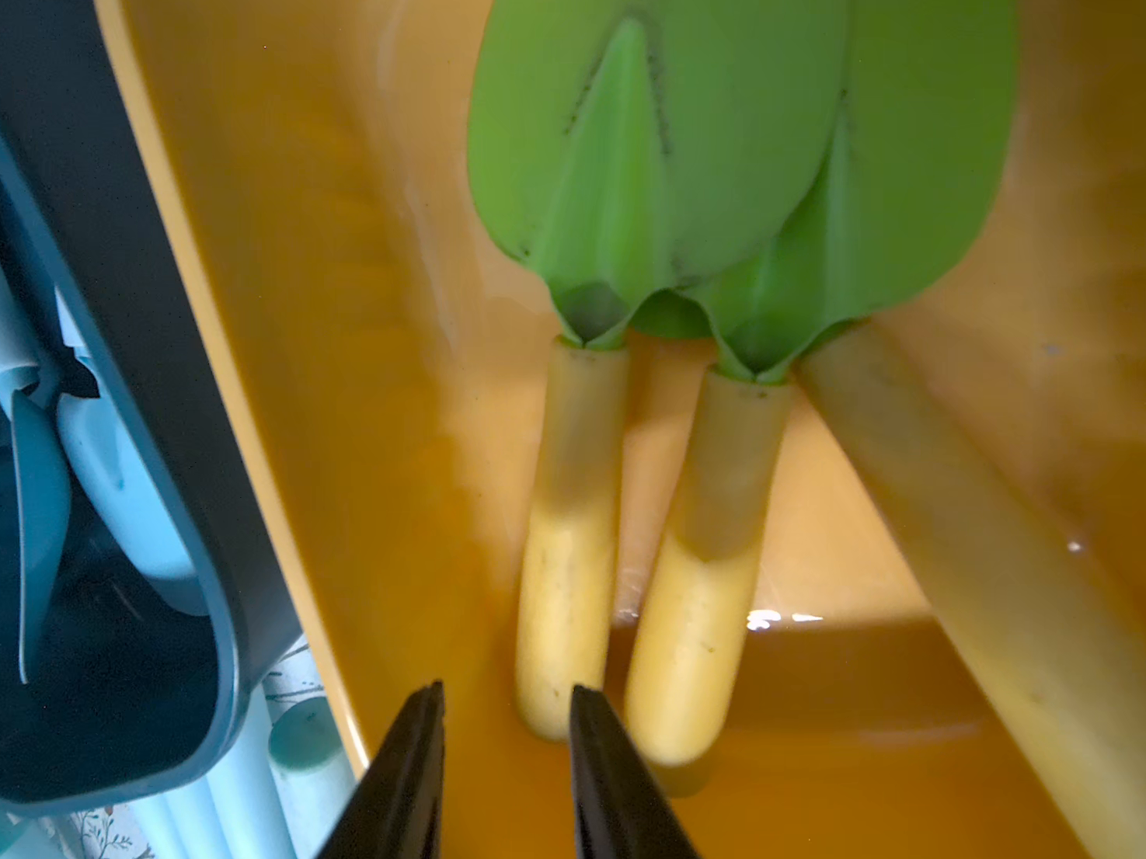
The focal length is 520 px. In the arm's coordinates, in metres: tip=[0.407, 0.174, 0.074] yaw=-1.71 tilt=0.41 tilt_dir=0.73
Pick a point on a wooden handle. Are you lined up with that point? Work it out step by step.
Wooden handle: at (569, 571)
Going straight down, the gripper lands at: (558, 623)
Offset right in the image ~ 0.003 m
Offset up in the image ~ 0.014 m
Image right, in the arm's axes = (cos(yaw), sin(yaw)) = (cos(-1.71), sin(-1.71)) = (-0.139, -0.990)
Image up, in the arm's axes = (-sin(yaw), cos(yaw)) = (0.990, -0.139)
Move = offset right * image right + offset up * image up = 0.003 * (-0.139, -0.990) + 0.014 * (0.990, -0.139) = (0.013, -0.005) m
New position = tip + move = (0.407, 0.174) + (0.013, -0.005) = (0.420, 0.169) m
Length of the move = sqrt(0.013**2 + (-0.005)**2) = 0.014 m
Lined up (within 0.02 m)? 0.014 < 0.02, so yes
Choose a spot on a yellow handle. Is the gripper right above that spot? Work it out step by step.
Yellow handle: at (698, 599)
Going straight down, the gripper lands at: (558, 623)
Offset right in the image ~ 0.031 m
Offset up in the image ~ 0.011 m
Image right, in the arm's axes = (cos(yaw), sin(yaw)) = (cos(-1.71), sin(-1.71)) = (-0.139, -0.990)
Image up, in the arm's axes = (-sin(yaw), cos(yaw)) = (0.990, -0.139)
Move = offset right * image right + offset up * image up = 0.031 * (-0.139, -0.990) + 0.011 * (0.990, -0.139) = (0.007, -0.032) m
New position = tip + move = (0.407, 0.174) + (0.007, -0.032) = (0.414, 0.142) m
Length of the move = sqrt(0.007**2 + (-0.032)**2) = 0.033 m
Lined up (within 0.02 m)? 0.033 >= 0.02, so no
